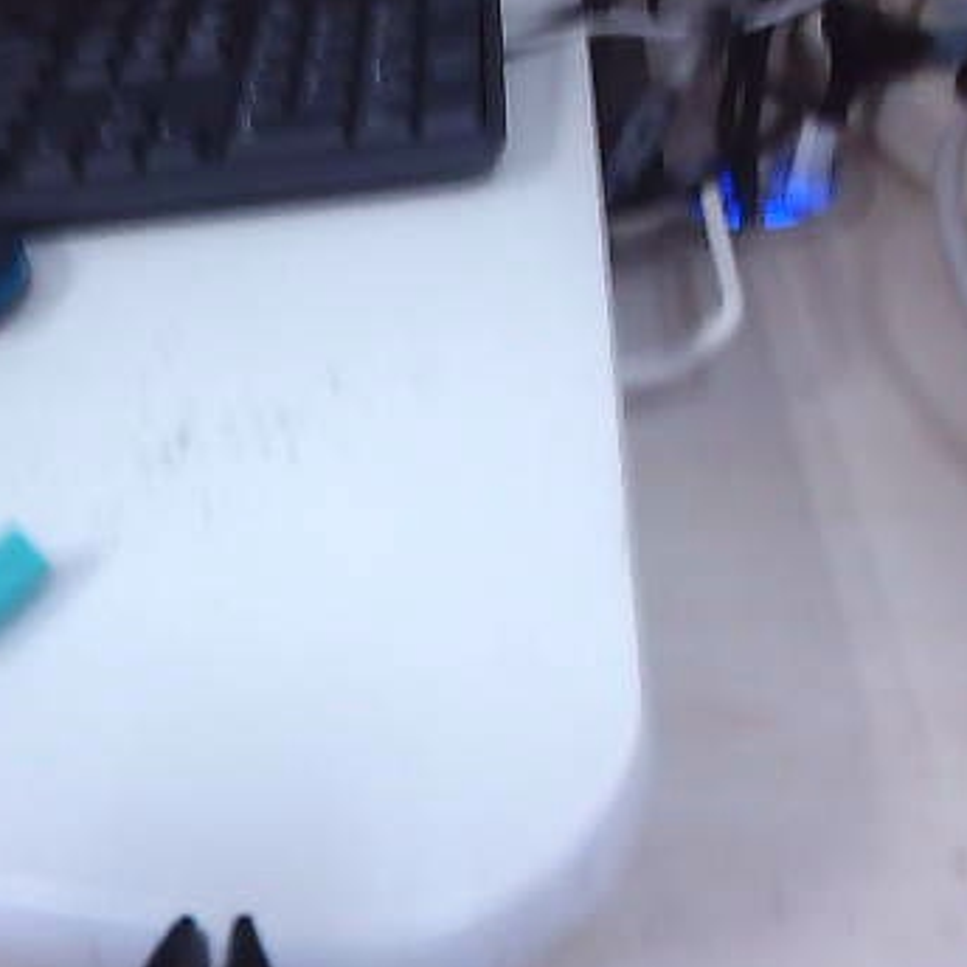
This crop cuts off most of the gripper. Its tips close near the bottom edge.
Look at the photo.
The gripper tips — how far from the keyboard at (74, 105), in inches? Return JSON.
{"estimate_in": 13.8}
